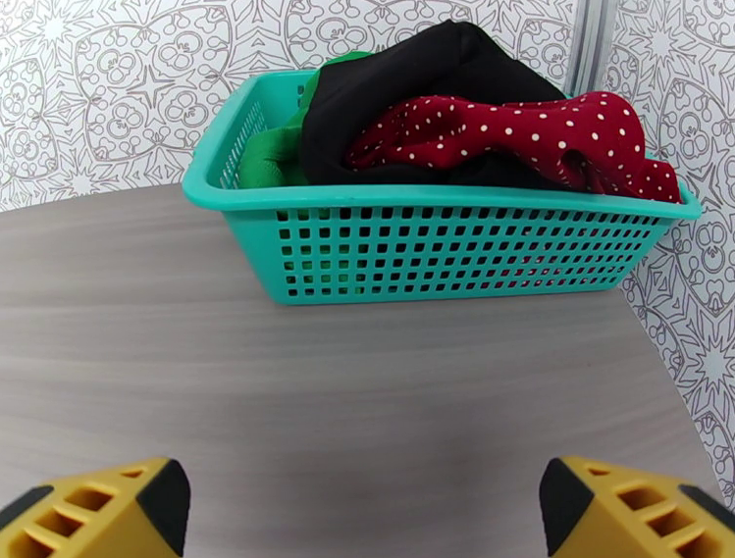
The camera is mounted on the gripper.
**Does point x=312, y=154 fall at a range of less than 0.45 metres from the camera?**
yes

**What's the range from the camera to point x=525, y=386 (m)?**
0.231 metres

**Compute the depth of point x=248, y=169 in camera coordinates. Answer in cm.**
23.7 centimetres

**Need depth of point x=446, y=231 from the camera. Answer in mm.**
220 millimetres

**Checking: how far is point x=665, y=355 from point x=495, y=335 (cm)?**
20.3 centimetres

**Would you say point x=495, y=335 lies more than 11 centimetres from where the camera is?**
yes

